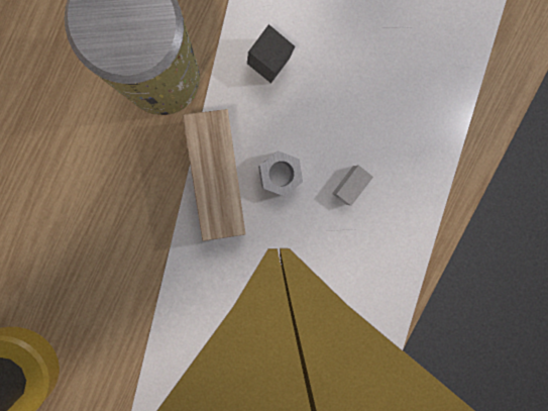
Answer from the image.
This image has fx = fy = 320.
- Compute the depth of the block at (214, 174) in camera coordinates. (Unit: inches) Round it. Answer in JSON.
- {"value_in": 11}
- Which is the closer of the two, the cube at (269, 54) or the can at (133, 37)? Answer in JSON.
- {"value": "can"}
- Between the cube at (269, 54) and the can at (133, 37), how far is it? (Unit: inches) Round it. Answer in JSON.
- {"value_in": 5}
